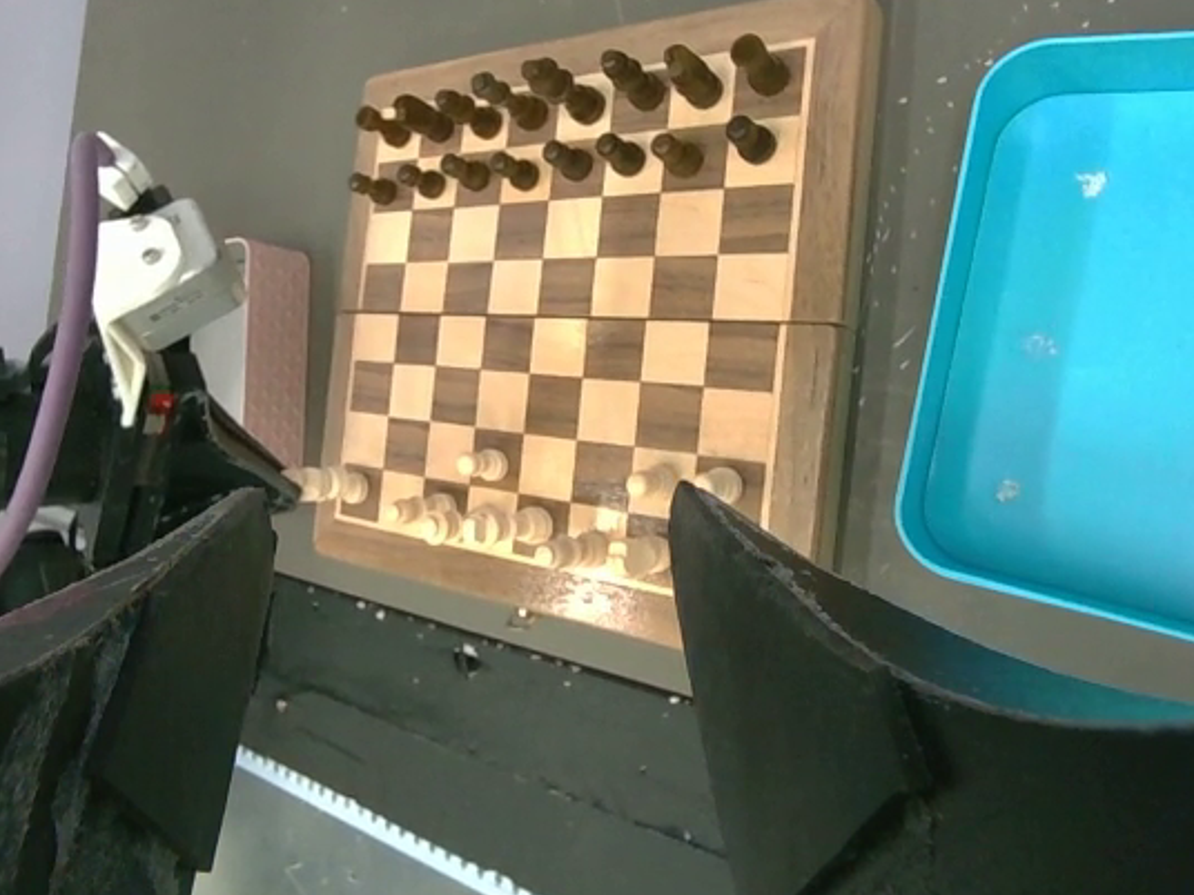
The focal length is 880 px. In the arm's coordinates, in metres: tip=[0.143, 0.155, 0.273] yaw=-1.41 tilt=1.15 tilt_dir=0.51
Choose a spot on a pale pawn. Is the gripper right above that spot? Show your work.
Pale pawn: pixel (486, 464)
Going straight down, the gripper lands at: (865, 520)
Offset right in the picture ≈ -0.169 m
Offset up in the picture ≈ 0.028 m
Picture right, in the arm's axes = (cos(yaw), sin(yaw)) = (cos(-1.41), sin(-1.41)) = (0.160, -0.987)
Picture up, in the arm's axes = (-sin(yaw), cos(yaw)) = (0.987, 0.160)
Move = offset right * picture right + offset up * picture up = -0.169 * (0.160, -0.987) + 0.028 * (0.987, 0.160) = (0.001, 0.171) m
Goal = tip + move = (0.143, 0.155) + (0.001, 0.171) = (0.144, 0.326) m
Length of the move = sqrt(0.001^2 + 0.171^2) = 0.171 m
Lined up (within 0.02 m)? 0.171 >= 0.02, so no
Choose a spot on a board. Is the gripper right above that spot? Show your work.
Board: pixel (607, 326)
Going straight down, the gripper lands at: (865, 520)
Offset right in the picture ≈ -0.104 m
Offset up in the picture ≈ 0.091 m
Picture right, in the arm's axes = (cos(yaw), sin(yaw)) = (cos(-1.41), sin(-1.41)) = (0.160, -0.987)
Picture up, in the arm's axes = (-sin(yaw), cos(yaw)) = (0.987, 0.160)
Move = offset right * picture right + offset up * picture up = -0.104 * (0.160, -0.987) + 0.091 * (0.987, 0.160) = (0.073, 0.117) m
Goal = tip + move = (0.143, 0.155) + (0.073, 0.117) = (0.216, 0.272) m
Length of the move = sqrt(0.073^2 + 0.117^2) = 0.138 m
Lined up (within 0.02 m)? 0.138 >= 0.02, so no
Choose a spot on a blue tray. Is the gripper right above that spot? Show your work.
Blue tray: pixel (1057, 453)
Going straight down, the gripper lands at: (865, 520)
Offset right in the picture ≈ 0.070 m
Offset up in the picture ≈ 0.025 m
Picture right, in the arm's axes = (cos(yaw), sin(yaw)) = (cos(-1.41), sin(-1.41)) = (0.160, -0.987)
Picture up, in the arm's axes = (-sin(yaw), cos(yaw)) = (0.987, 0.160)
Move = offset right * picture right + offset up * picture up = 0.070 * (0.160, -0.987) + 0.025 * (0.987, 0.160) = (0.036, -0.065) m
Goal = tip + move = (0.143, 0.155) + (0.036, -0.065) = (0.179, 0.090) m
Length of the move = sqrt(0.036^2 + (-0.065)^2) = 0.074 m
Lined up (within 0.02 m)? 0.074 >= 0.02, so no
